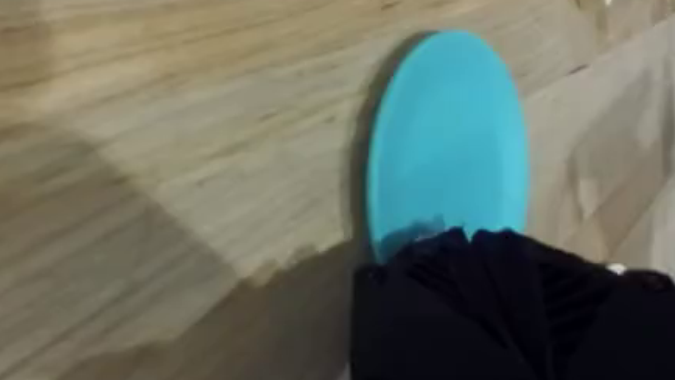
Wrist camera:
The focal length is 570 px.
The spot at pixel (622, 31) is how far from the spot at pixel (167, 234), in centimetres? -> roughly 35.7 centimetres
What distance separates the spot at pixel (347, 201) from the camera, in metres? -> roughly 0.183 metres
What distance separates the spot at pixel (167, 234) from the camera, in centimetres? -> roughly 13.6 centimetres
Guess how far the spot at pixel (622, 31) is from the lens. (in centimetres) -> roughly 38.1 centimetres
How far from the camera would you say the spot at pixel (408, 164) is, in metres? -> roughly 0.199 metres
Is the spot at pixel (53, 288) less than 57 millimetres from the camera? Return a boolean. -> false
